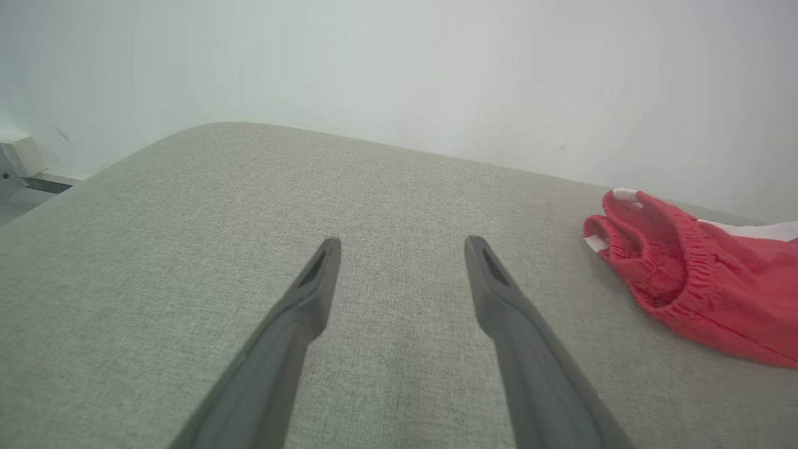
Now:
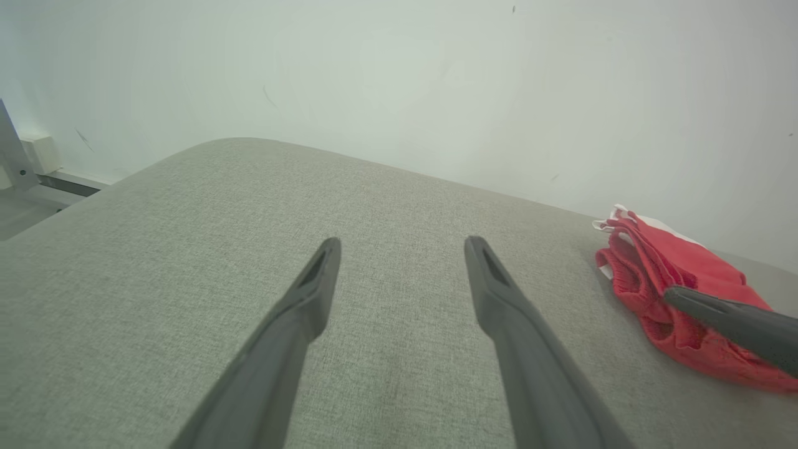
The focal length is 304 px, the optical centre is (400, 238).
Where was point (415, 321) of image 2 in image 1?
[417, 316]
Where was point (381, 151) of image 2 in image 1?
[375, 129]
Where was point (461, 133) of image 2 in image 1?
[459, 104]
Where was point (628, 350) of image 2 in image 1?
[662, 335]
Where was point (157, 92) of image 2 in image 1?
[133, 81]
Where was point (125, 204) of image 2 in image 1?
[90, 201]
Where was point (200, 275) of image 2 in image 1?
[169, 276]
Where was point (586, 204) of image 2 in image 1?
[596, 175]
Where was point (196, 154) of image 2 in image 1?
[172, 142]
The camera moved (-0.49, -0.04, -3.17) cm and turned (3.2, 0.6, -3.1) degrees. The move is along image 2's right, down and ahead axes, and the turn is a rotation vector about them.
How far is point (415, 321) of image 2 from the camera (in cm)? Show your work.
Same point in image 1: (417, 316)
Lens distortion: small
With the camera's turn undone = (417, 316) rotated by (-3.2, -0.6, 3.1) degrees = (409, 335)
Parallax in y = 335 - 321 = 14 px
Pixels from centre = 335 - 238 = 97 px
Depth = (focal length * move down - pixels from centre * move ahead) / parallax = (304 * (-0.04) - 97 * (-3.17)) / 14 = (-12.16 - (-307.49)) / 14 = 295.33 / 14 = 21.1 cm
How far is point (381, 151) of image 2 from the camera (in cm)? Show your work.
Same point in image 1: (375, 129)
Lens distortion: small
With the camera's turn undone = (375, 129) rotated by (-3.2, -0.6, 3.1) degrees = (378, 146)
Parallax in y = 146 - 151 = -5 px, too small to triangulate
Depth ≈ 61.8 cm
